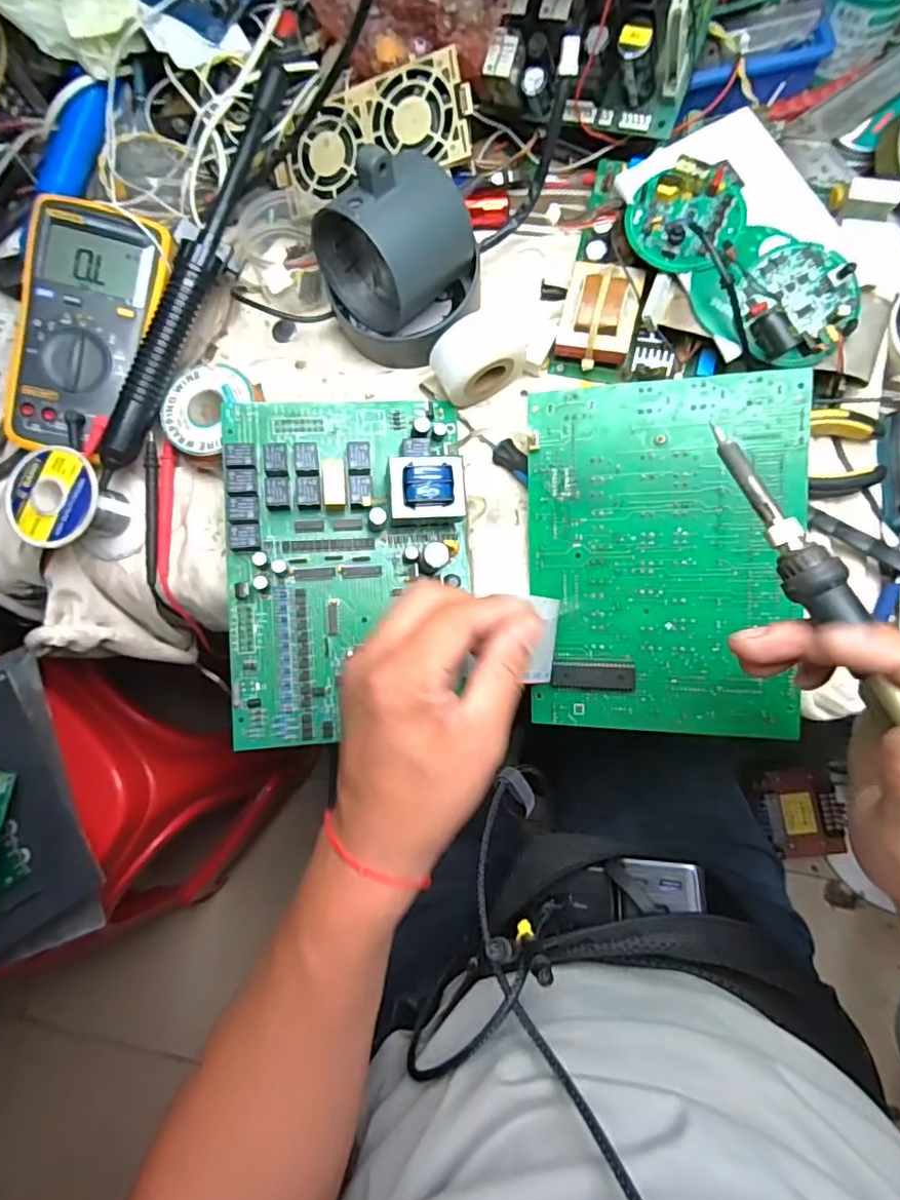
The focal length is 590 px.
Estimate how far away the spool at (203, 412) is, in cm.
41.4
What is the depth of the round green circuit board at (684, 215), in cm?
36.8
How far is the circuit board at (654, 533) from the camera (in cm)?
36.4
